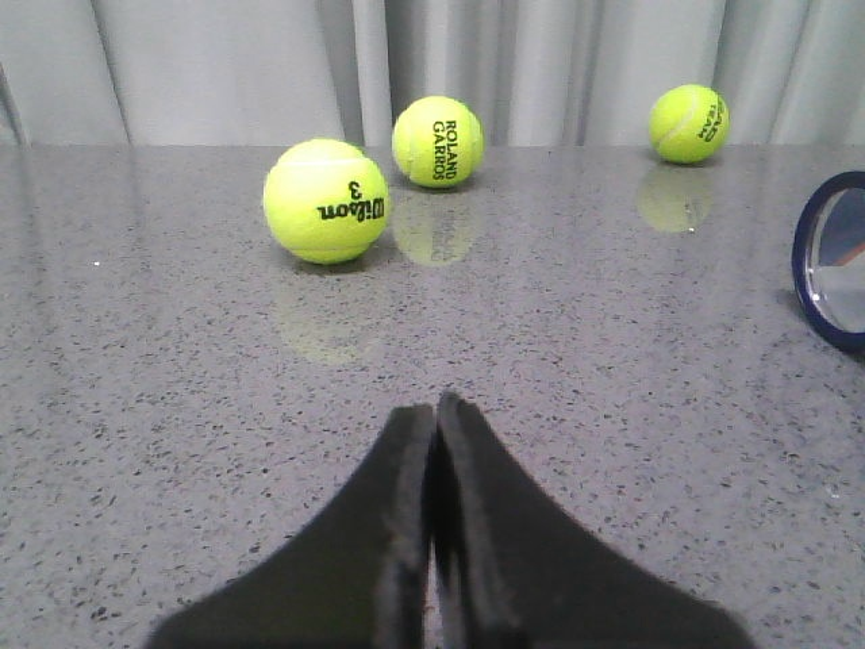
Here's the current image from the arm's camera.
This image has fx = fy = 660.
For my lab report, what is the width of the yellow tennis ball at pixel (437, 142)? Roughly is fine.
3 inches
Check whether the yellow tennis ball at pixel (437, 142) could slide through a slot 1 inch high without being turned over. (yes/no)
No
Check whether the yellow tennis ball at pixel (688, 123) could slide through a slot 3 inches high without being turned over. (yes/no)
Yes
